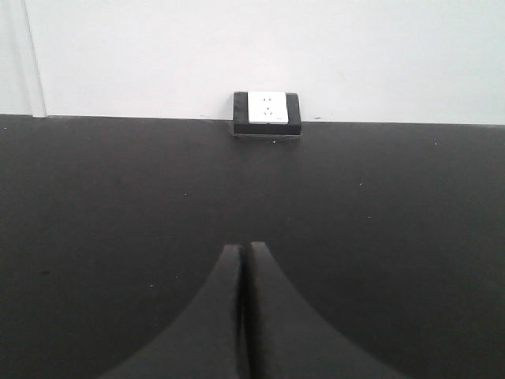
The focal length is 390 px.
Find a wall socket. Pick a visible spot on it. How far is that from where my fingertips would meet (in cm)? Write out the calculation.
Where the fingertips would meet: at (244, 269), depth ~ 12.0 cm
Wall socket: at (267, 106), depth ~ 84.4 cm
Ahead = object depth - fingertip depth = 84.4 - 12.0 = 72.4 cm
Right of the fingertips ~ 5.0 cm
Down from the fingertips ~ -17.3 cm
Straight-line distance = sqrt(ahead**2 + right**2 + down**2) = sqrt(72.4**2 + 5.0**2 + (-17.3)**2) = 74.6 cm
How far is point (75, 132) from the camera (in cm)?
80.2
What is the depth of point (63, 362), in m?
0.344
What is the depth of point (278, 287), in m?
0.089
